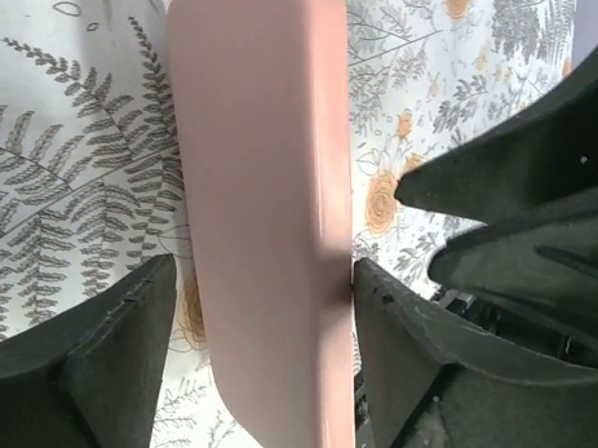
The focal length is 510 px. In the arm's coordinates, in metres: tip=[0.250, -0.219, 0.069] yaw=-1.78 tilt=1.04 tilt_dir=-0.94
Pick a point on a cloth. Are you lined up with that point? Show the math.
Cloth: at (17, 177)
Going straight down, the gripper lands at: (261, 267)
Offset right in the image ≈ -0.044 m
Offset up in the image ≈ 0.025 m
Image right, in the arm's axes = (cos(yaw), sin(yaw)) = (cos(-1.78), sin(-1.78)) = (-0.208, -0.978)
Image up, in the arm's axes = (-sin(yaw), cos(yaw)) = (0.978, -0.208)
Move = offset right · image right + offset up · image up = -0.044 · (-0.208, -0.978) + 0.025 · (0.978, -0.208) = (0.034, 0.038) m
Target = tip + move = (0.250, -0.219) + (0.034, 0.038) = (0.284, -0.181) m
Distance to move = √(0.034² + 0.038²) = 0.051 m
Lined up (within 0.02 m)? 0.051 ≥ 0.02, so no
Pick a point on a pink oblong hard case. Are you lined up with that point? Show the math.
Pink oblong hard case: at (256, 32)
Going straight down, the gripper lands at: (261, 267)
Offset right in the image ≈ -0.006 m
Offset up in the image ≈ 0.066 m
Image right, in the arm's axes = (cos(yaw), sin(yaw)) = (cos(-1.78), sin(-1.78)) = (-0.208, -0.978)
Image up, in the arm's axes = (-sin(yaw), cos(yaw)) = (0.978, -0.208)
Move = offset right · image right + offset up · image up = -0.006 · (-0.208, -0.978) + 0.066 · (0.978, -0.208) = (0.066, -0.008) m
Target = tip + move = (0.250, -0.219) + (0.066, -0.008) = (0.316, -0.227) m
Distance to move = √(0.066² + (-0.008)²) = 0.066 m
Lined up (within 0.02 m)? 0.066 ≥ 0.02, so no
